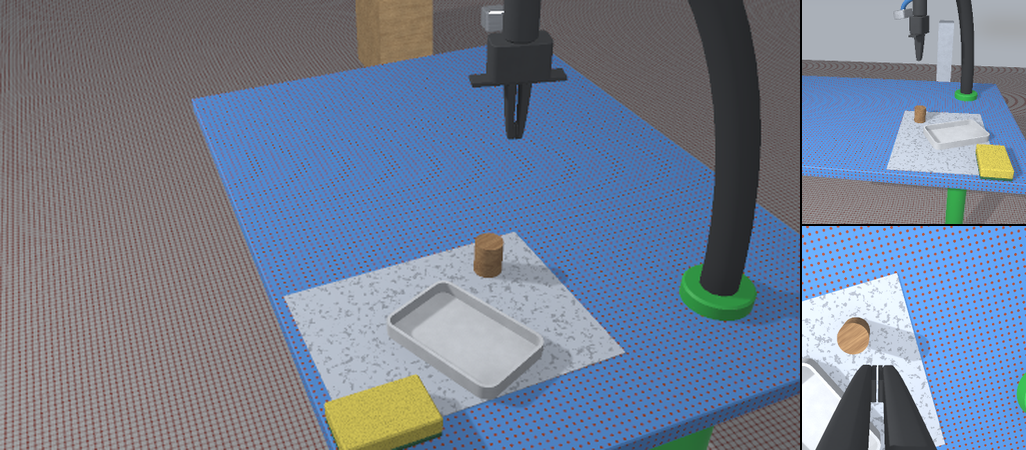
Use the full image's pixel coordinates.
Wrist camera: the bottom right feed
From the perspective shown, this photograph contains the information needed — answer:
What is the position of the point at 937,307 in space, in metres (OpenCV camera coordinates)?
(0.031, -0.043, 0.320)

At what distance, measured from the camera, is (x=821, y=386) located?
1.034ft

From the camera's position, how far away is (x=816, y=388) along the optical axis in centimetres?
31.5

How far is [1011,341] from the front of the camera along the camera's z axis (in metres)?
0.350

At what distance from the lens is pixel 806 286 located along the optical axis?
0.931 ft

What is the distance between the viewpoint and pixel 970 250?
310 mm

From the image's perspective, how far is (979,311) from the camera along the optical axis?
1.088ft

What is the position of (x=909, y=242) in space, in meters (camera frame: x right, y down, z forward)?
(-0.006, -0.125, 0.293)

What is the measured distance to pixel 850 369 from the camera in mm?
319

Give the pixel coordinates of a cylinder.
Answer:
(854, 335)

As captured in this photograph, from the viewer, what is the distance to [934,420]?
0.359 m
